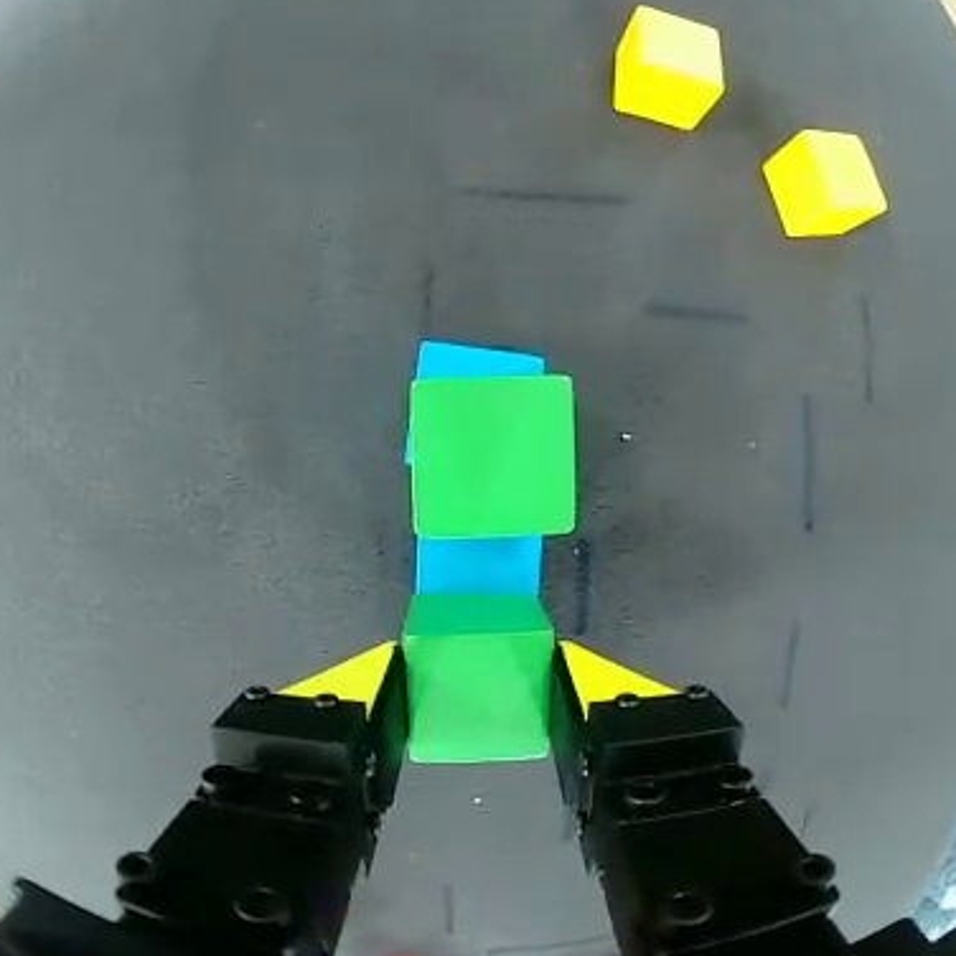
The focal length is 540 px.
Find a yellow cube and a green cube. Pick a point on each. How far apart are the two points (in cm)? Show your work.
Yellow cube: pixel (822, 179), depth ≈ 13.4 cm
Green cube: pixel (494, 441), depth ≈ 9.6 cm
Gap across the image ≈ 13.7 cm
Depth gap = 13.4 − 9.6 = 3.8 cm
Distance = √(gap across the image² + depth gap²) = √(13.7² + 3.8²) = 14.2 cm
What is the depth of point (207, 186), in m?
0.147
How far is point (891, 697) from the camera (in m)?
0.169
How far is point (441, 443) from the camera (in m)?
0.096
